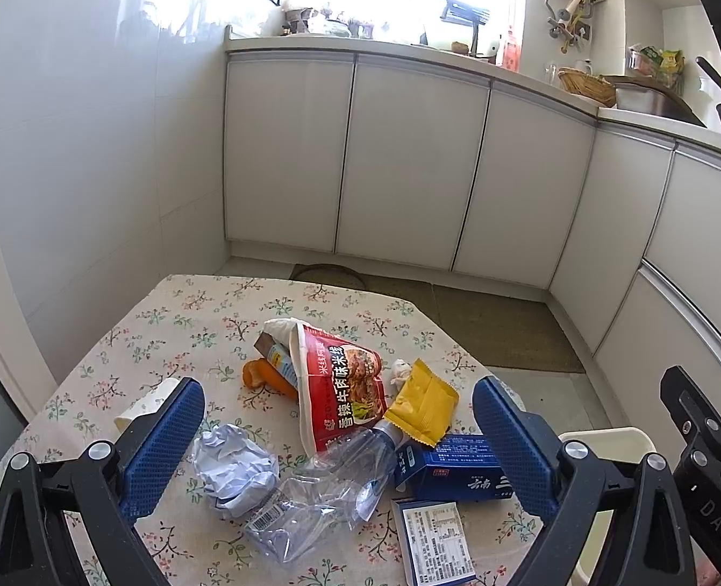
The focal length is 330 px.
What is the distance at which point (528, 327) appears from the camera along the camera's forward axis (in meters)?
1.025

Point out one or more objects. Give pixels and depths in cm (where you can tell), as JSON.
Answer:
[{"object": "table", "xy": [168, 326], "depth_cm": 42.6}, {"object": "blue box", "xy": [450, 467], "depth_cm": 25.8}, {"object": "crushed clear bottle", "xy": [318, 486]}, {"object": "red snack bag", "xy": [340, 385], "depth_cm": 30.4}, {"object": "white bin", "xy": [609, 435]}, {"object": "flat white-labelled box", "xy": [434, 543], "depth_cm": 22.1}]

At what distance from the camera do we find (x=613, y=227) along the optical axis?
0.746 meters

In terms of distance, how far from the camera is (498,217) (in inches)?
39.22

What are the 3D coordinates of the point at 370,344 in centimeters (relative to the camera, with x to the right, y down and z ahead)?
(1.4, 7.2, 46.4)

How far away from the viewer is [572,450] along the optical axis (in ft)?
0.210

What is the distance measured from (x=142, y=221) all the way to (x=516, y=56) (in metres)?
1.631

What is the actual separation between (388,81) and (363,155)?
24.2 cm

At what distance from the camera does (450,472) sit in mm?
258

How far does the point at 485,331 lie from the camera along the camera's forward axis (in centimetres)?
98.4

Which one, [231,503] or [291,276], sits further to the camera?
[291,276]

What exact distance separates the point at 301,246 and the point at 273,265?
0.444ft

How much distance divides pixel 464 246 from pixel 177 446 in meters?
1.078

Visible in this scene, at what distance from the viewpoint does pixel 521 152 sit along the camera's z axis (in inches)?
34.52

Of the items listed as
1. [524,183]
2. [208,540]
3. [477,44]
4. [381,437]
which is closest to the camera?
[208,540]

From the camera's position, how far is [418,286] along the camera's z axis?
115.5cm

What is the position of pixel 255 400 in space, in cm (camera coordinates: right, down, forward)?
(-12.1, 12.5, 35.7)

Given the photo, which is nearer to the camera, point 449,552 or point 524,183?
point 449,552
